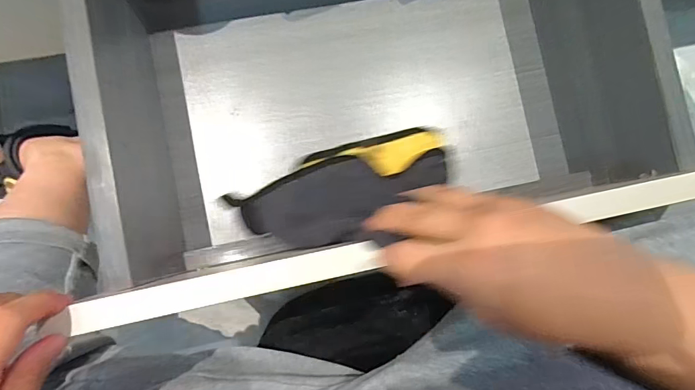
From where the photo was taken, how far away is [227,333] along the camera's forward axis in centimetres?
67.6

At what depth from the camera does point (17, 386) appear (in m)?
0.216

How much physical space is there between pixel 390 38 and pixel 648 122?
0.257 metres

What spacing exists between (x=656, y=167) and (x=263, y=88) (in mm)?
370

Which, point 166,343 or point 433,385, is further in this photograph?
point 166,343

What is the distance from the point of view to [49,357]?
23.4 cm

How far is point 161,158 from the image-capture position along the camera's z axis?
1.365ft

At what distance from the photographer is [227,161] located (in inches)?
17.36

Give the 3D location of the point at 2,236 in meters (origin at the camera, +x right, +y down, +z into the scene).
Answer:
(-0.345, 0.042, 0.422)

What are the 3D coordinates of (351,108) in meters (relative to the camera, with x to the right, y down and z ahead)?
(0.004, -0.093, 0.454)

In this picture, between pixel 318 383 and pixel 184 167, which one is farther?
pixel 184 167

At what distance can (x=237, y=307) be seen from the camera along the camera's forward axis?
682 mm

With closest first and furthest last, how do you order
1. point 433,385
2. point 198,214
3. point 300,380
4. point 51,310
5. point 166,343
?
point 51,310 → point 433,385 → point 300,380 → point 198,214 → point 166,343

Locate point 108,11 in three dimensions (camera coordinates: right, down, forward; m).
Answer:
(-0.197, -0.152, 0.348)

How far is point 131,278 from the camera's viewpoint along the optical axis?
0.957ft

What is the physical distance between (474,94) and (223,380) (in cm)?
38.0

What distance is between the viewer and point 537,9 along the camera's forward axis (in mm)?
469

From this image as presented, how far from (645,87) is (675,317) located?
0.246 m

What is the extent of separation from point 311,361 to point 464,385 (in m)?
0.160

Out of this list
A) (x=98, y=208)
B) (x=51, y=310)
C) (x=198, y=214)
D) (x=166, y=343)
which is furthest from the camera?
(x=166, y=343)

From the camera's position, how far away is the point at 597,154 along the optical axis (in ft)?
1.381

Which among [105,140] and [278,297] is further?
[278,297]

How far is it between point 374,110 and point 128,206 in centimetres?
26.1
